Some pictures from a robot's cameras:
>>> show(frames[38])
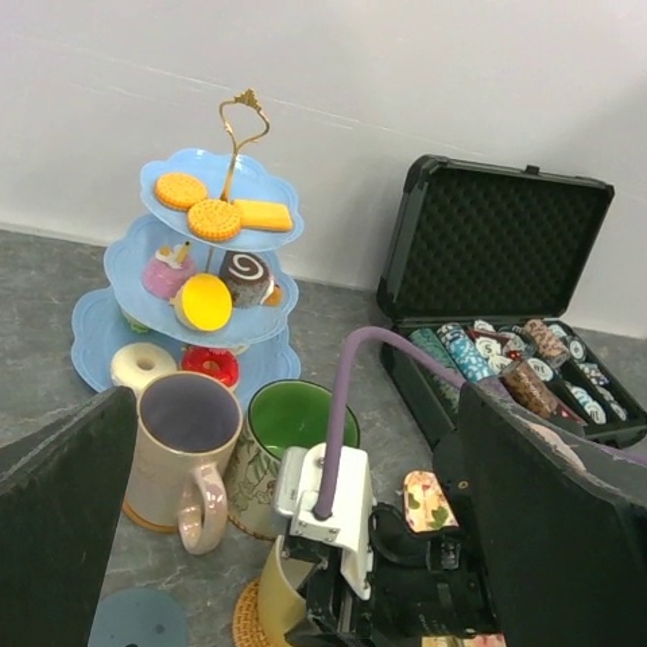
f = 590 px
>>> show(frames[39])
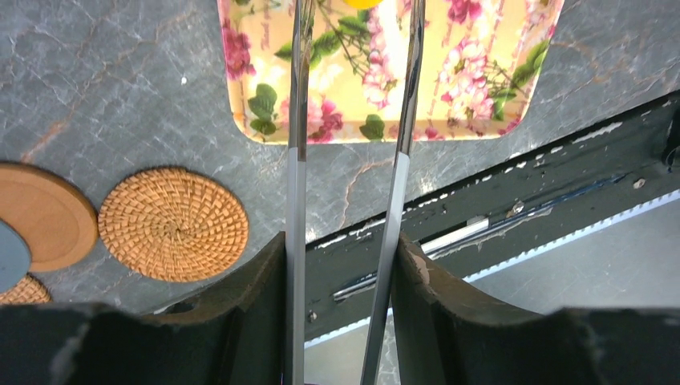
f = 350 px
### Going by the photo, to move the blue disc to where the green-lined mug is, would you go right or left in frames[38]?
right

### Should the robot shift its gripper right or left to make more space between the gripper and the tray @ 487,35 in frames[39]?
left

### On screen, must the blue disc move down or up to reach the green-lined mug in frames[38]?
up

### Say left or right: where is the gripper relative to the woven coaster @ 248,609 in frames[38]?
right

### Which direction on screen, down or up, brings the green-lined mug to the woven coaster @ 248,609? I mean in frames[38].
down

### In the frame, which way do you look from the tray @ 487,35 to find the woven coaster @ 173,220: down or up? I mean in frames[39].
down

